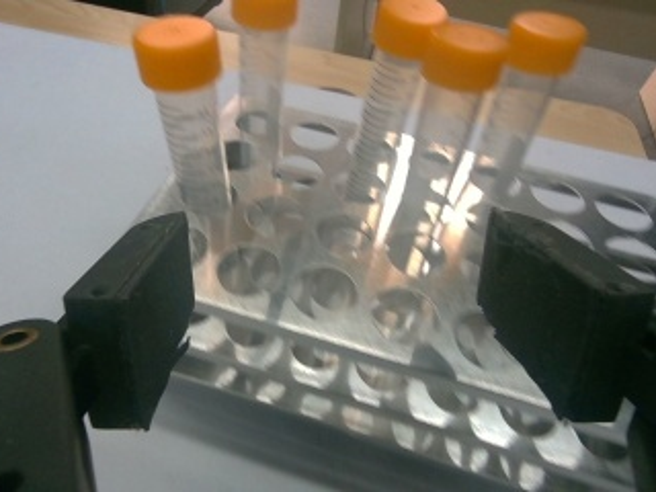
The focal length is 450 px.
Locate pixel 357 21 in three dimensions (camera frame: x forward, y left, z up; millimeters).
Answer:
(1421, -93, 716)

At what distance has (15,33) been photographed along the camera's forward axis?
1.128ft

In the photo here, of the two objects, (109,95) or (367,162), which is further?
(109,95)

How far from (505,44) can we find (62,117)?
0.275m

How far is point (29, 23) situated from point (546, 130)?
46.9cm

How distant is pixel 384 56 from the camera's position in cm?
13.7

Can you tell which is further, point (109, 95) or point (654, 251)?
point (109, 95)

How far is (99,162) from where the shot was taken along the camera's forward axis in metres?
0.257

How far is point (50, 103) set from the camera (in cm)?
28.9

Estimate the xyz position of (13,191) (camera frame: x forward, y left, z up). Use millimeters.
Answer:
(235, 173, 30)

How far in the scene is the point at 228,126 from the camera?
0.173 m

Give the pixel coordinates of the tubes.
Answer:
(189, 134)

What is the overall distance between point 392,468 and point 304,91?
0.259 metres

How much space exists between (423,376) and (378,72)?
0.305 feet

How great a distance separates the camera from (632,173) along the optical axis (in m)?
0.306

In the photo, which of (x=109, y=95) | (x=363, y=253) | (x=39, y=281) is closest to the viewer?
(x=363, y=253)

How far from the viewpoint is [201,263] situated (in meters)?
0.124

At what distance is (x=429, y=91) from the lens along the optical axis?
125 millimetres
